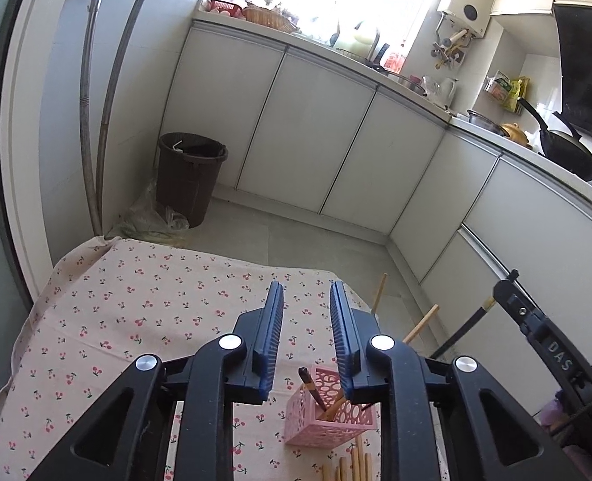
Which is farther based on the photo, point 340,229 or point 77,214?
point 340,229

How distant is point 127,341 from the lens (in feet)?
1.027

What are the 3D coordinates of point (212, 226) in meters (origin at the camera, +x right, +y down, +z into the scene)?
(-0.336, -0.054, 1.071)

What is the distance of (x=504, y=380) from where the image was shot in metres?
0.567

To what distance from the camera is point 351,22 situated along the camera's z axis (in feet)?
3.498

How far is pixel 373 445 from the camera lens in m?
0.306

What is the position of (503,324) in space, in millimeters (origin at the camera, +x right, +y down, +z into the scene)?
(634, 273, 643)

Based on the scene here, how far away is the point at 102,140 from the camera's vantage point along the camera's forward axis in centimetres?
44.7

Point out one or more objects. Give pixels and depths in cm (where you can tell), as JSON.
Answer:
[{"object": "dark chopstick", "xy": [309, 383]}, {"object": "pink perforated holder", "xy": [331, 416], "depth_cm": 27.4}, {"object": "brown bin", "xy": [190, 186], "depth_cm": 87.3}, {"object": "small table", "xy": [130, 298], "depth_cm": 37.0}]

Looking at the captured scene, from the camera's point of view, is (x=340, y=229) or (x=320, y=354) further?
(x=340, y=229)

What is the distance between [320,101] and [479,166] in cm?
68.8

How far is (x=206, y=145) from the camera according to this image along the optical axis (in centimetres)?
100.2

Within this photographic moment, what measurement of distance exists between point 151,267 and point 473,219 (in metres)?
1.018

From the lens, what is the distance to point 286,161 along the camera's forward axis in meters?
1.140

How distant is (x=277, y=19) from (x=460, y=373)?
1.253m

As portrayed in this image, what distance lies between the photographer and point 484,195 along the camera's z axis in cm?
83.0

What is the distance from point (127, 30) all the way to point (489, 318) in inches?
47.27

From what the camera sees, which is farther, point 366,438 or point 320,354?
point 320,354
